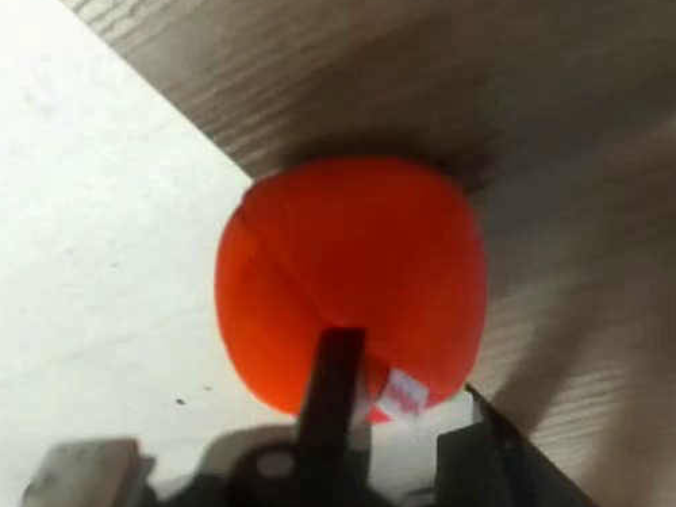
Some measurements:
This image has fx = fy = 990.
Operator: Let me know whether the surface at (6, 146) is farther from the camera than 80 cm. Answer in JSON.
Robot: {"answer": true}
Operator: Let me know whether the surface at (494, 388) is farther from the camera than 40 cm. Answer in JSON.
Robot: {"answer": false}
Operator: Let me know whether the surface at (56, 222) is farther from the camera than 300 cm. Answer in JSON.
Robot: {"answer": false}
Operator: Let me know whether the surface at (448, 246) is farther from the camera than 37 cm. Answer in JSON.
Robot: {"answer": false}
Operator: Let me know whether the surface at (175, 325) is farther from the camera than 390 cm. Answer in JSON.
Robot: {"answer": false}
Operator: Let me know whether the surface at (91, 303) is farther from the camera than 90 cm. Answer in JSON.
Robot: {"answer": true}
